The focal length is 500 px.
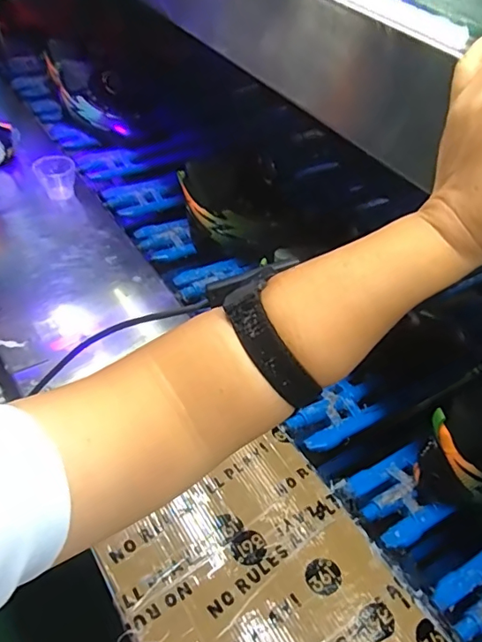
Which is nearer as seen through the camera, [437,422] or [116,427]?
[116,427]

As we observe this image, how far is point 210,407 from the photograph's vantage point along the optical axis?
282mm

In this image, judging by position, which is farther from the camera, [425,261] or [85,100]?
[85,100]

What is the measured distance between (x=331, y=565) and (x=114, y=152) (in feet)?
3.02

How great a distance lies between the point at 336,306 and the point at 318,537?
0.29 meters

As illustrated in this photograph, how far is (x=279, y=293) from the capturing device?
0.29m

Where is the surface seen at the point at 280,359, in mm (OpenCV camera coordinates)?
(22, 24, 281)

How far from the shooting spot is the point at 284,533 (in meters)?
0.47

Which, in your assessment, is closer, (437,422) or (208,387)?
(208,387)

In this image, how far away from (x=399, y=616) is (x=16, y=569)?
357 mm

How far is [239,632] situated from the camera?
1.332ft

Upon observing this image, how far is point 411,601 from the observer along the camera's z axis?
16.81 inches

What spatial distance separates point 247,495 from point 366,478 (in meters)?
0.16

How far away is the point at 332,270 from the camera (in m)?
0.29

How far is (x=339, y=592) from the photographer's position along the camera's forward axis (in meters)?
0.43

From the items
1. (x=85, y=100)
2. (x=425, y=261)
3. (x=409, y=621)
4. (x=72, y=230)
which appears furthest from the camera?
(x=85, y=100)

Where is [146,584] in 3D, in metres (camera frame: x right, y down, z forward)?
(-0.087, 0.245, 0.435)

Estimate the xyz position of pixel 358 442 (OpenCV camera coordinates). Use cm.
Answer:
(19.6, 20.8, 80.7)

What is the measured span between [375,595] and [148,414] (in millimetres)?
315

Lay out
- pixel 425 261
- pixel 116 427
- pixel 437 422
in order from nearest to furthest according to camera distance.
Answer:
pixel 116 427
pixel 425 261
pixel 437 422

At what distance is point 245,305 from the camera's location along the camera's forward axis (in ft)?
0.95

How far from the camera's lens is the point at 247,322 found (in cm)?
28.7

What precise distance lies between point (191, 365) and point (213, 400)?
0.077 ft
